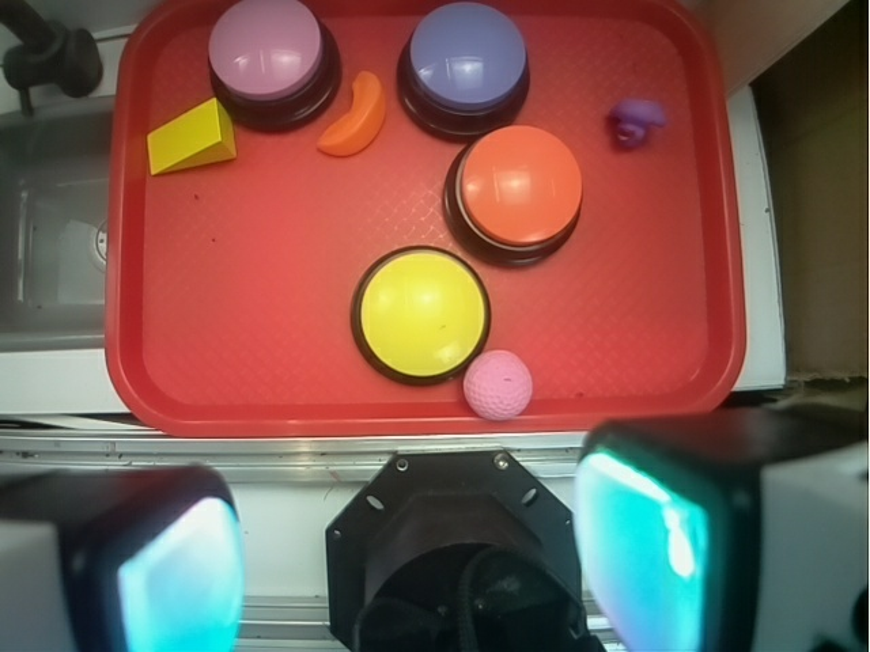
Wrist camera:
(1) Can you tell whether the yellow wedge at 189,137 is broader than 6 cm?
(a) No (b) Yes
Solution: a
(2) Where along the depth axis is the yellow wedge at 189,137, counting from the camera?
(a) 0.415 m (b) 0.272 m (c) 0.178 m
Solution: b
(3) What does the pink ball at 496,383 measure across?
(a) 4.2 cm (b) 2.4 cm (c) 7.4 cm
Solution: a
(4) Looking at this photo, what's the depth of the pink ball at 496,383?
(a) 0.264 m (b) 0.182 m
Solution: a
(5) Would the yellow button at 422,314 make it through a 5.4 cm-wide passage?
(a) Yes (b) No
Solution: b
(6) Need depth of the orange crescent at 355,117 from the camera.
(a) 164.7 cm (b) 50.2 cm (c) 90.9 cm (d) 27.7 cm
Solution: d
